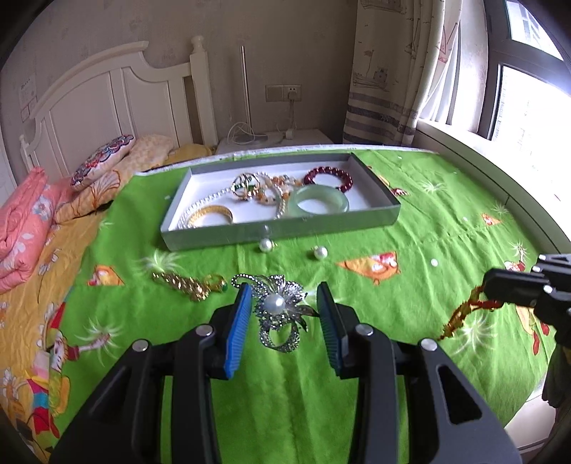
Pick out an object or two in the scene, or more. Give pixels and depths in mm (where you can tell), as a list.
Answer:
- red bracelet (464, 314)
- bed (446, 221): 264 mm
- silver brooch (277, 307): 108 mm
- tray (286, 228): 241 mm

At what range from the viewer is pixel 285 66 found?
82.3 centimetres

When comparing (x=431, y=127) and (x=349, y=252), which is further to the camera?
(x=431, y=127)

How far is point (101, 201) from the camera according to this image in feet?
2.024

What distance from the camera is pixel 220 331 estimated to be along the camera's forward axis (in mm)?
78

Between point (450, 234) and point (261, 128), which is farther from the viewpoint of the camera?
point (261, 128)

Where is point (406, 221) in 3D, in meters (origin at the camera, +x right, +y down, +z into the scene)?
(0.167, -0.020, 0.271)

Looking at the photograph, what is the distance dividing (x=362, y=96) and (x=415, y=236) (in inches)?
28.53

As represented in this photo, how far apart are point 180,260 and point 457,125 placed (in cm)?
99.1

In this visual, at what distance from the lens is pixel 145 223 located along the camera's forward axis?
0.917 ft

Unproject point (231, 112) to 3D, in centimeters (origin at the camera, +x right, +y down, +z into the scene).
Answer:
(-26.0, -60.2, 93.7)

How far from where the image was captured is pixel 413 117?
51.9 cm

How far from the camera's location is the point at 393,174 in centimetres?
37.4

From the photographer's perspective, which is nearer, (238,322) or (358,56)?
(238,322)

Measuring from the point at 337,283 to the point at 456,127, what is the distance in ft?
2.795

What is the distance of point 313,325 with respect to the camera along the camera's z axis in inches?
6.85

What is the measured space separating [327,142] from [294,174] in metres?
0.642

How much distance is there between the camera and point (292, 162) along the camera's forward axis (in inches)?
14.42
